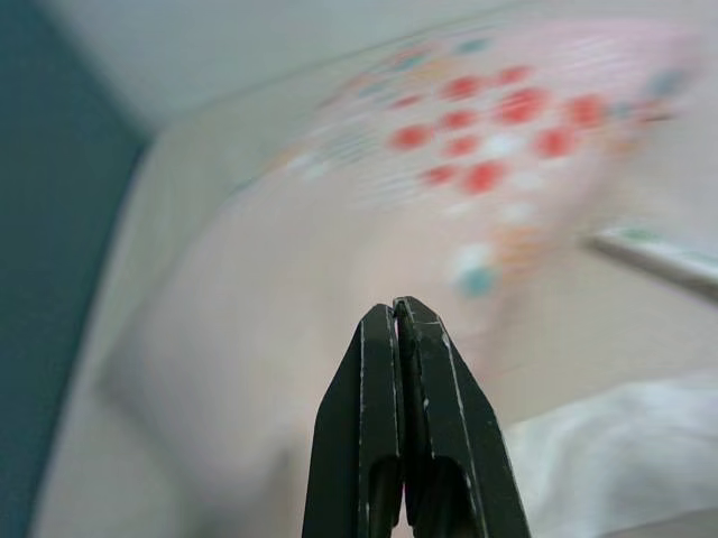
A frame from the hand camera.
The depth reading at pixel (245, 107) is 842 millimeters.
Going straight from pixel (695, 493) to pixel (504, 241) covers 213 millimeters.
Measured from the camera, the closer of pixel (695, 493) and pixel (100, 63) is pixel (695, 493).
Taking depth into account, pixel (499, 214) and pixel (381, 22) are 623 millimeters apart.
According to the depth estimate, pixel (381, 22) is 832 millimeters from the camera.
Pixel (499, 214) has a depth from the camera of 365 millimeters.
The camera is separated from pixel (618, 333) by 384 millimeters.
